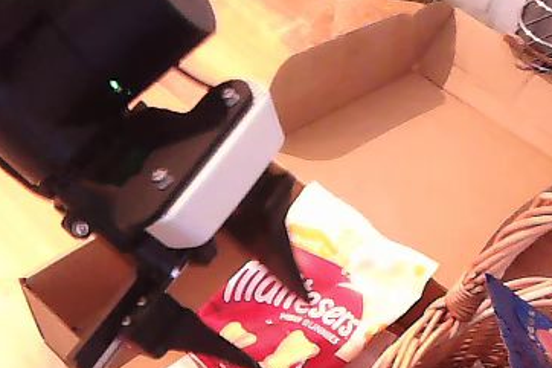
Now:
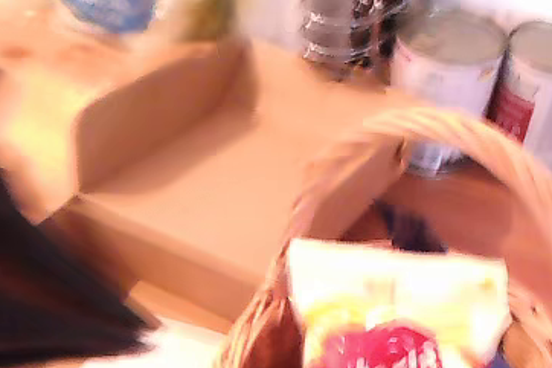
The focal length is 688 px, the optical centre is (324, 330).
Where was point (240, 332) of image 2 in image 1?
[409, 342]
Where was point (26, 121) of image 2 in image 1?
[218, 48]
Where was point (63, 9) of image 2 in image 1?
out of view
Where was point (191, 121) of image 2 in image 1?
[383, 87]
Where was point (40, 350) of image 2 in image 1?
moved
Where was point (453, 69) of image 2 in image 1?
out of view
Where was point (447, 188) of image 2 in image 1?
out of view
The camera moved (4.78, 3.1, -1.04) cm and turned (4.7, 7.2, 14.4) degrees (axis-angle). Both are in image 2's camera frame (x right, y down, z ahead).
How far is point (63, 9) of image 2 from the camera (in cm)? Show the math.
In image 1: out of view, so can't triangulate
Depth by eye ≈ 79.4 cm
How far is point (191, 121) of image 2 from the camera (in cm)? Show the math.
In image 1: (383, 87)
Lens distortion: small
Without the rotation = (383, 87) rotated by (-4.7, -7.2, -14.4) degrees = (243, 152)
Parallax in x = 243 - 191 = 52 px
Pixels from centre = 243 - 324 = -81 px
Depth = (focal length × move right - pixels from centre × move ahead) / parallax = (688 × 4.78 - (-81) × (-1.04)) / 52 = (3288.64 - 84.24) / 52 = 3204.4 / 52 = 61.6 cm
